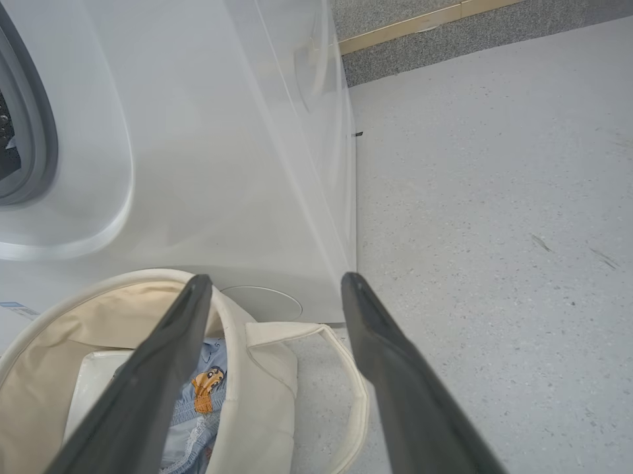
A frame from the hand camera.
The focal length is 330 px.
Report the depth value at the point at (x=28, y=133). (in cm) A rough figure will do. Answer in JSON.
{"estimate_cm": 22}
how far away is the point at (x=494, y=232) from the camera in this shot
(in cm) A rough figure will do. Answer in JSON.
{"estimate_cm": 50}
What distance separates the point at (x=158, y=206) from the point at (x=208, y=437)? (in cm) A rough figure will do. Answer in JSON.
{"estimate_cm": 22}
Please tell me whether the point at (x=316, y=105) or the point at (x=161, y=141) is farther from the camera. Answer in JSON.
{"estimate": "point at (x=316, y=105)"}
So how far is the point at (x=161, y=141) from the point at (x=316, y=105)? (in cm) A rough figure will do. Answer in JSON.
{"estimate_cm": 17}
